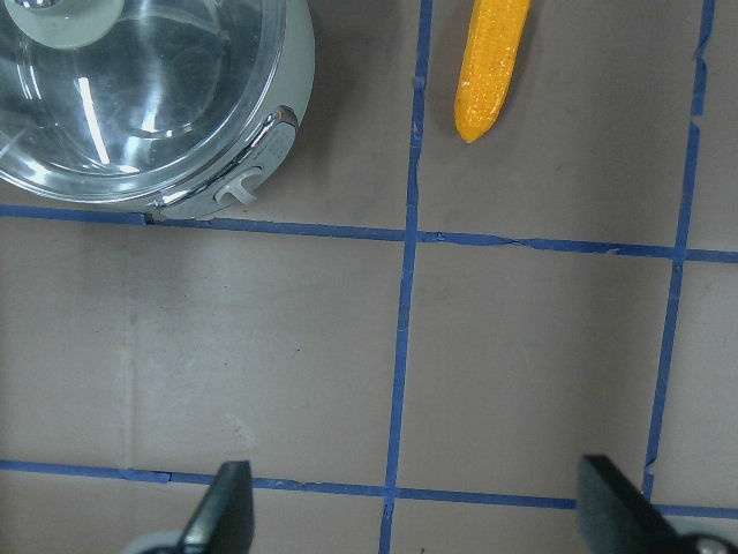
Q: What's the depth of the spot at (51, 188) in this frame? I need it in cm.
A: 34
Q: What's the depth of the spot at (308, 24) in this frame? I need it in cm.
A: 36
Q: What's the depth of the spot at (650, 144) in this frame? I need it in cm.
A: 45
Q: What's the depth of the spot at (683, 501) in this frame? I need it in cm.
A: 49
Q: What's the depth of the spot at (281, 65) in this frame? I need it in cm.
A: 33
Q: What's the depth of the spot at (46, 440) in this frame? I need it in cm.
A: 49
